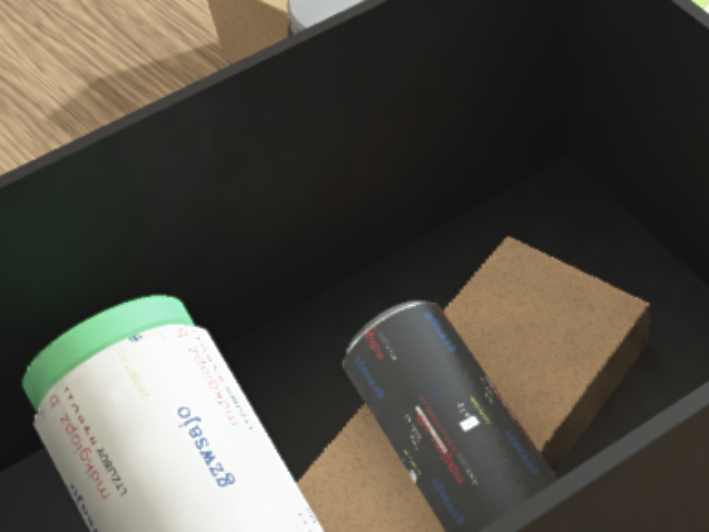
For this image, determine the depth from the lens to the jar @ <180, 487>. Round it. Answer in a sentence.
It's about 0.50 m away.

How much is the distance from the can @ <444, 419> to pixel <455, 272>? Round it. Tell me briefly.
approx 0.16 m

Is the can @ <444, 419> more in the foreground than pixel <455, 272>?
yep

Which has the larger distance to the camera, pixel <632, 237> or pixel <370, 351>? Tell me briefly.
Pixel <632, 237>.

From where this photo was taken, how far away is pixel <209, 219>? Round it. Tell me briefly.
Looks like 0.60 m.

